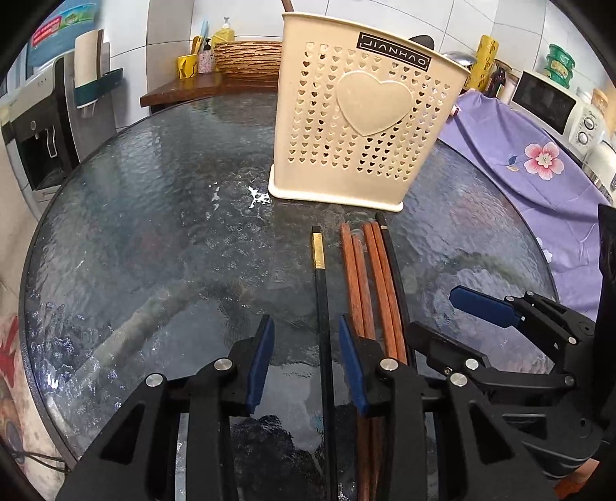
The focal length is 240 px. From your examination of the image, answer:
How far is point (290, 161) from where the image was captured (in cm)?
18.0

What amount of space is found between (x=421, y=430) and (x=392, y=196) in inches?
7.98

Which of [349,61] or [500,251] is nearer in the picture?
[349,61]

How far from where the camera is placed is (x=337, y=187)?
202 mm

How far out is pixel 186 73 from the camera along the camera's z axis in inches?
24.91

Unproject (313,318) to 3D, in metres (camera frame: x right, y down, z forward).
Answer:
(0.003, 0.036, 0.140)

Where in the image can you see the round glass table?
(153, 212)

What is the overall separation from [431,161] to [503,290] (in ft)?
0.871

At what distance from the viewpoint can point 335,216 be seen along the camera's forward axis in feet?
0.668

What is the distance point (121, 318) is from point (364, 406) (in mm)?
148

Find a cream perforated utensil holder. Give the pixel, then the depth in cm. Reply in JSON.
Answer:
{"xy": [366, 115], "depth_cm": 14.4}

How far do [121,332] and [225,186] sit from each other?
157 mm

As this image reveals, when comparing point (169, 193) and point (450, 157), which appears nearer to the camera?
point (169, 193)

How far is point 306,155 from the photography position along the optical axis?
0.575 feet

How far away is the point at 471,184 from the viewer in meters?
0.335

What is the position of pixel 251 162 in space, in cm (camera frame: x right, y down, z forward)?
(-6.2, -10.8, 24.3)

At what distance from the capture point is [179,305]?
0.427 ft

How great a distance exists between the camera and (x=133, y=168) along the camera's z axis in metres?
0.215

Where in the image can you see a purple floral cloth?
(539, 162)

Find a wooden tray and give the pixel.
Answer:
(250, 58)

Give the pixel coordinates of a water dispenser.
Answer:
(42, 135)

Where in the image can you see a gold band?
[319, 251]
